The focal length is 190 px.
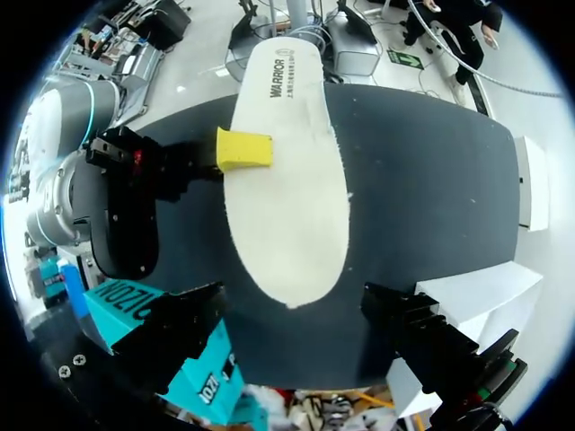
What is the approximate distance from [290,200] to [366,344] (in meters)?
0.36

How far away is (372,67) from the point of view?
0.71 meters

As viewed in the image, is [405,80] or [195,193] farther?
[405,80]

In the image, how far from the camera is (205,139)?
29.2 centimetres

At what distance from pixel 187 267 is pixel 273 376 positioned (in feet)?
1.10

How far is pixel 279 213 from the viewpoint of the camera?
124 millimetres

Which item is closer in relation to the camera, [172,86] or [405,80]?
[405,80]

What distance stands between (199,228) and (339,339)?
1.129ft

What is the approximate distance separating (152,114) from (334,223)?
1.77 metres

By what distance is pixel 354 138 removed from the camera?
0.27 meters

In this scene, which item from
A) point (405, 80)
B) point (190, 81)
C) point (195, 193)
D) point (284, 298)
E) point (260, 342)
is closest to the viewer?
point (284, 298)

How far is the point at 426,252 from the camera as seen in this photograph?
0.28 meters

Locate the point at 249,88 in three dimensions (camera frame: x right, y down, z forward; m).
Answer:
(-0.038, -0.108, 0.122)

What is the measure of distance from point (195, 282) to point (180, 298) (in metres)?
0.31

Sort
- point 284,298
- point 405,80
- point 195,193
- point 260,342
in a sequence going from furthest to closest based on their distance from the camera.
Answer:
point 405,80, point 260,342, point 195,193, point 284,298

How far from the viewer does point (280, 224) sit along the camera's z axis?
0.12 meters

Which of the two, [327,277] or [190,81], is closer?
[327,277]

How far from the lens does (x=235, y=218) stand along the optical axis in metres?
0.12

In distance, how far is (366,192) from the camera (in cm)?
27.8

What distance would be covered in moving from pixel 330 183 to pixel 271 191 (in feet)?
0.13

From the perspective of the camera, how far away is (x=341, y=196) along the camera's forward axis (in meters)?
0.12

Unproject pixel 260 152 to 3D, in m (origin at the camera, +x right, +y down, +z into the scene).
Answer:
(-0.023, -0.046, 0.117)

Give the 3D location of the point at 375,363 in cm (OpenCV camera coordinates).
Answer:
(18.3, 32.6, 32.1)
